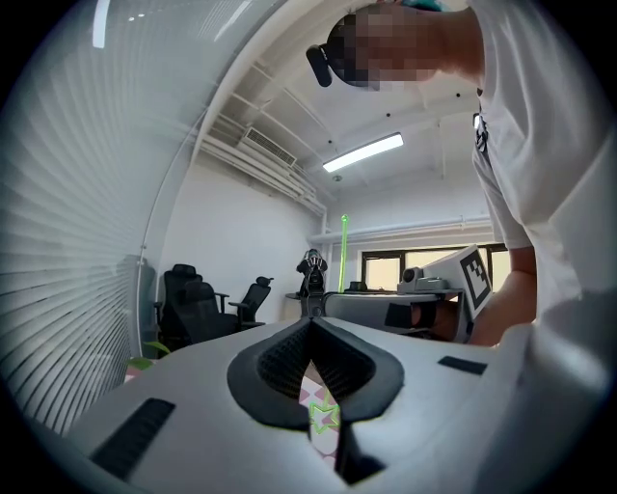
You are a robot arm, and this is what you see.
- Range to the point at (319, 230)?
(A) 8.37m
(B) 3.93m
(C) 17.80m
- (B)
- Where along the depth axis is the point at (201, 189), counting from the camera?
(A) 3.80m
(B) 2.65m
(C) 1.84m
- (C)
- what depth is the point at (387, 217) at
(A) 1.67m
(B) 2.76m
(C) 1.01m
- (B)
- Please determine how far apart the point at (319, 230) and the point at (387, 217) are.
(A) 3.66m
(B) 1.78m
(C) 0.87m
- (B)
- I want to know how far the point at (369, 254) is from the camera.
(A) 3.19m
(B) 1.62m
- (A)
